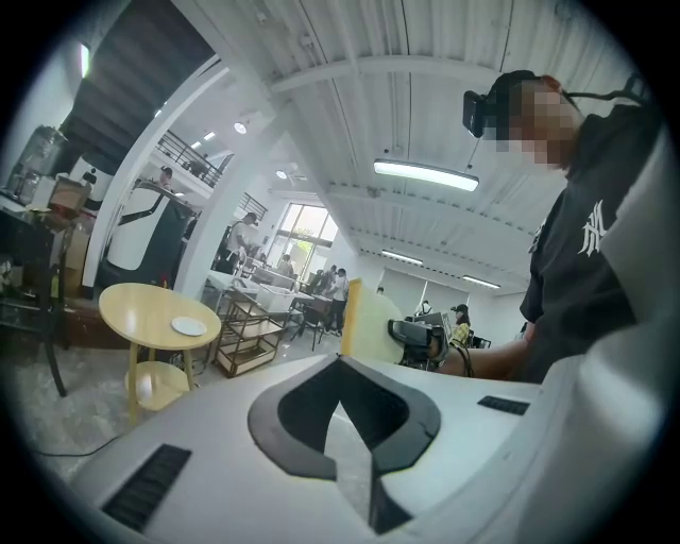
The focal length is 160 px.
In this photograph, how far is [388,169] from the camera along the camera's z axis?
155.8cm

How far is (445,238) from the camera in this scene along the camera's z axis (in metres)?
3.04

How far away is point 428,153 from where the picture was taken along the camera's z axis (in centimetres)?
144.3

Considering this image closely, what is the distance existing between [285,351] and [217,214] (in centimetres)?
186.2

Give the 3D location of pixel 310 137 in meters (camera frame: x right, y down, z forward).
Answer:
(-0.409, -1.828, 1.749)

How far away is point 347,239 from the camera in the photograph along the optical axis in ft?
14.46

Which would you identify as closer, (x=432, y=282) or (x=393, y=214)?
(x=393, y=214)

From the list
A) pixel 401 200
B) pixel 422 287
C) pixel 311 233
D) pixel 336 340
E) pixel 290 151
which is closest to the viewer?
pixel 290 151

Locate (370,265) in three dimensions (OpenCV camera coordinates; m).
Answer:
(0.841, -0.268, 4.635)

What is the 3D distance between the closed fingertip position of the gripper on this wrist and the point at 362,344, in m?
0.09

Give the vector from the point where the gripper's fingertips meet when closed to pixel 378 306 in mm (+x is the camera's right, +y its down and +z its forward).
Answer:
(46, -6, 118)

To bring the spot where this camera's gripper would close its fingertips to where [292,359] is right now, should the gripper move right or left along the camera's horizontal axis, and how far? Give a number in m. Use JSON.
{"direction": "left", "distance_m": 0.642}

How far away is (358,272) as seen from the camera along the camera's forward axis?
468.7cm

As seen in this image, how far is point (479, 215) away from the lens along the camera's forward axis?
6.411ft

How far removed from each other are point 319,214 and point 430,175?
13.491ft

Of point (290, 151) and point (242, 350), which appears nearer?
point (242, 350)

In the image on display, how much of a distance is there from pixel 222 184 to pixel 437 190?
2571mm

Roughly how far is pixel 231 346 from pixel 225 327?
0.985ft

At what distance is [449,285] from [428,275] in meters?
0.69

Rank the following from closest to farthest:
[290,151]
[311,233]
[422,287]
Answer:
1. [290,151]
2. [422,287]
3. [311,233]

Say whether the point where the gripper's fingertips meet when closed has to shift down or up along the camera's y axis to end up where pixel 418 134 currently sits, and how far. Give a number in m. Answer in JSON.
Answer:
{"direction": "up", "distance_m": 1.516}

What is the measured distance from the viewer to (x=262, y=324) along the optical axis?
1.56m

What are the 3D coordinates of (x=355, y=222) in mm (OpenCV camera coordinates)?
(354, -1315, 3962)

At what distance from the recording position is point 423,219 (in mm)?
2758

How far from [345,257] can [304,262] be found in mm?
1288

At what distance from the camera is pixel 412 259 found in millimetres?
4039

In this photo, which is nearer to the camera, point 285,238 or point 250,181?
point 250,181
